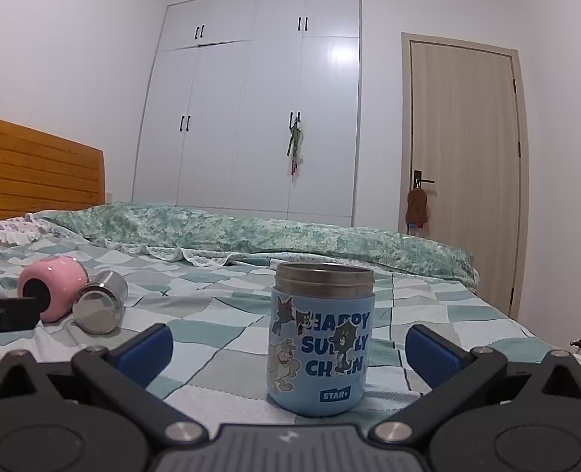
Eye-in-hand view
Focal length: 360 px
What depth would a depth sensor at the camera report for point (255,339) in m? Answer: Depth: 0.43 meters.
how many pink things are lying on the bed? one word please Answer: one
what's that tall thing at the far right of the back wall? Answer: it's a light wooden door with a dark handle.
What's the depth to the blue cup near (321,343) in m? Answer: I'd estimate 0.24 meters.
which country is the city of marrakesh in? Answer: marrakesh is in morocco.
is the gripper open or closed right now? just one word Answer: open
